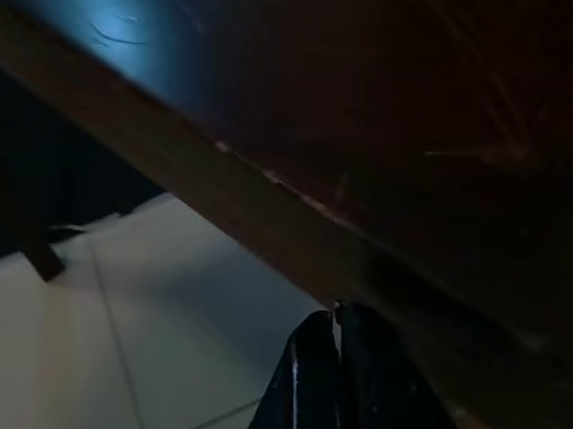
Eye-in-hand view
> For this image, determine the depth of the spot at pixel [205, 405]. Tell me briefly.
About 86cm.
> Quick one: depth of the spot at pixel [117, 416]? Tell me briefly.
Looks like 87cm.
> Please report the distance between the lens and the spot at pixel [362, 391]. Tell me briefly.
The depth is 8cm.
